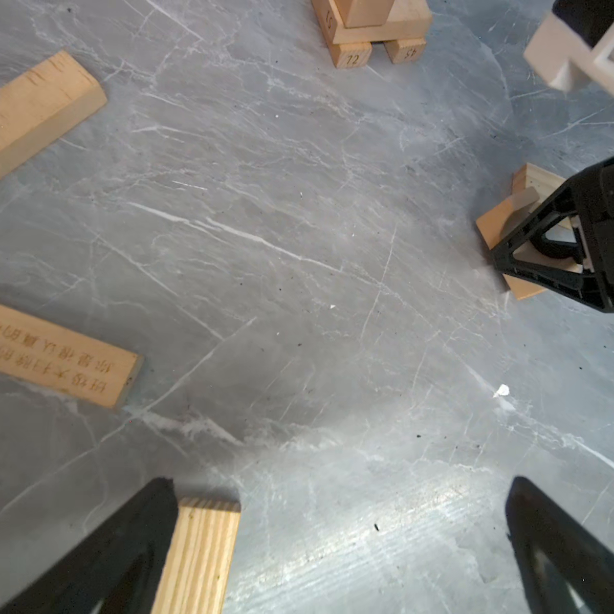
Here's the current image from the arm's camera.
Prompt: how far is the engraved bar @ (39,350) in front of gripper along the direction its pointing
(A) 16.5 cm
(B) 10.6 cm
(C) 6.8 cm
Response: (C)

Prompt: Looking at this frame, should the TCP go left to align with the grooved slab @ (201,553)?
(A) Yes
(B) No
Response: (A)

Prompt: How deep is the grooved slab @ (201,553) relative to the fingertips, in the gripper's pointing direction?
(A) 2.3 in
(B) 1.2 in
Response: (B)

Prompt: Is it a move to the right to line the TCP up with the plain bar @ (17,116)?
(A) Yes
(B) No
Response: (B)

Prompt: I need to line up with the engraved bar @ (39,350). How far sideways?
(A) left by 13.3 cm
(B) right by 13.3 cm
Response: (A)

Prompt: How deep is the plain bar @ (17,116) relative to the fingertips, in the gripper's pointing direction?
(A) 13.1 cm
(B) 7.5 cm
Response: (A)

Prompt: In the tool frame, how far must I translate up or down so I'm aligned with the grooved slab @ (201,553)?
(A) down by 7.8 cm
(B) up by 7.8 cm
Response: (A)

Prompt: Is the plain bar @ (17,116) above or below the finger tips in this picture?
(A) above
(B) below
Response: (A)

